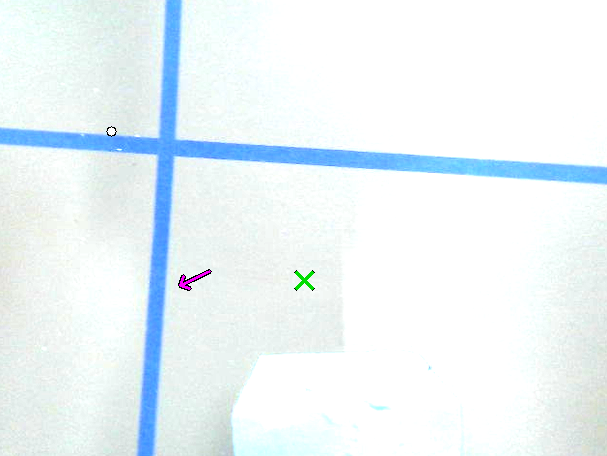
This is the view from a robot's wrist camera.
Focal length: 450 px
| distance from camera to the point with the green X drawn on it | 25.9 cm |
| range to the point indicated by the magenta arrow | 26.1 cm |
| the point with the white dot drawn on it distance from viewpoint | 26.4 cm |
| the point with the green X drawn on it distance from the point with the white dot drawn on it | 14.4 cm |
